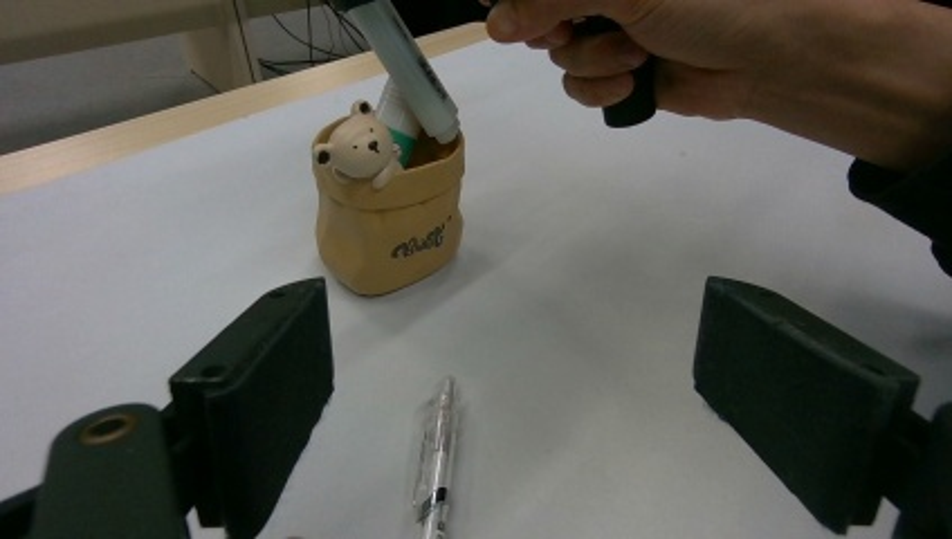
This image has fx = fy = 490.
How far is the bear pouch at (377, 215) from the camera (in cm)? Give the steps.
True span ~ 7.6 cm
Edges: (317, 218), (458, 213)
Span in the image = sqrt((458 - 317)**2 + (218 - 213)**2) = 141 px
Distance = focal length * true span / span in the image = 490 * 7.6 / 141 = 26.4 cm
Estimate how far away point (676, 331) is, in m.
0.27
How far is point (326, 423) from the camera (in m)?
0.22
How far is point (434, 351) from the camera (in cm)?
25.1
